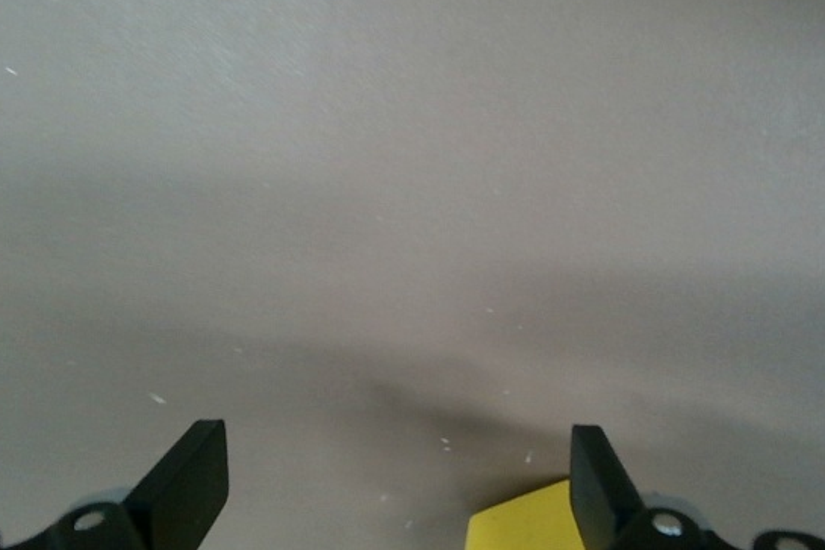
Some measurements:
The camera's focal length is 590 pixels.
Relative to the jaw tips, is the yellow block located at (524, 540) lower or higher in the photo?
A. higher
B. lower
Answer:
B
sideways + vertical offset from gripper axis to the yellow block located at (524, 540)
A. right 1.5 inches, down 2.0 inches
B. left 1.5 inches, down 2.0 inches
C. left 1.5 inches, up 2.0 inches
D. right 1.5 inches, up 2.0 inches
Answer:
A
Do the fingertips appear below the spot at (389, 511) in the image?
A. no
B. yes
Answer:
A
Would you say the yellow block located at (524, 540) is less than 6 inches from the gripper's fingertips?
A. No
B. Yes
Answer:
B
